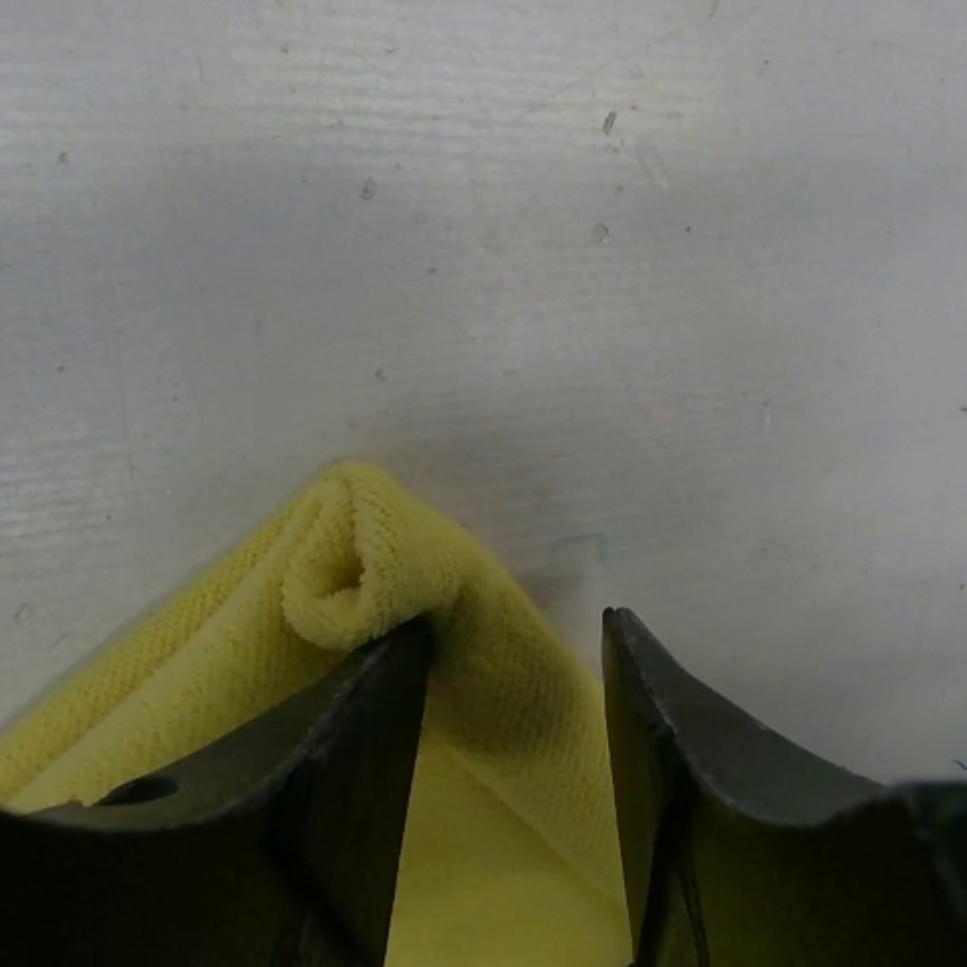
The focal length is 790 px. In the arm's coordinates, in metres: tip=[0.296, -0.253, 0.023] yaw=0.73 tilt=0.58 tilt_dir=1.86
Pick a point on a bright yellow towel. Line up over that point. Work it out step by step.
Bright yellow towel: pixel (510, 857)
Going straight down, the gripper lands at: (513, 618)
Error right in the picture: about 0.001 m
Error up in the picture: about -0.067 m
Picture right, in the arm's axes = (cos(yaw), sin(yaw)) = (cos(0.73), sin(0.73)) = (0.745, 0.667)
Picture up, in the arm's axes = (-sin(yaw), cos(yaw)) = (-0.667, 0.745)
Move = error right * picture right + error up * picture up = 0.001 * (0.745, 0.667) + (-0.067) * (-0.667, 0.745) = (0.045, -0.049) m
Goal = tip + move = (0.296, -0.253) + (0.045, -0.049) = (0.341, -0.302) m
Distance to move = sqrt(0.045^2 + (-0.049)^2) = 0.067 m
Lined up before the move (within 0.02 m)? 0.067 >= 0.02, so no
